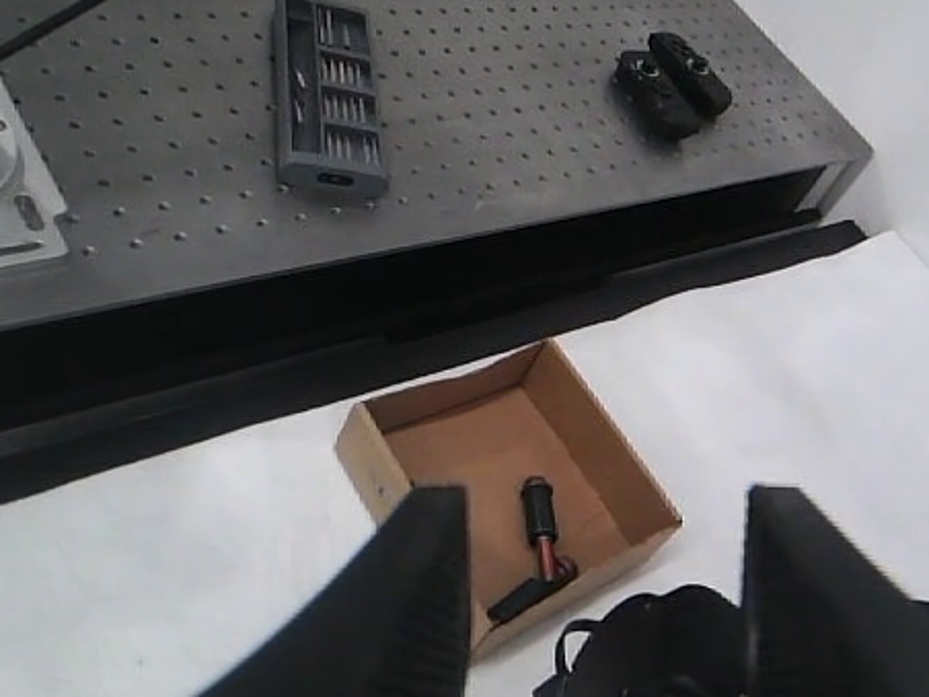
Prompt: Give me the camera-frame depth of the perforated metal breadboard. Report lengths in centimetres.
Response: 79.7 centimeters

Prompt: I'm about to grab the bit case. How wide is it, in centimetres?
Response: 6.6 centimeters

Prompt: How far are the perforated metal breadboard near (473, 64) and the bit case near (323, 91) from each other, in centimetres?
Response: 15.6 centimeters

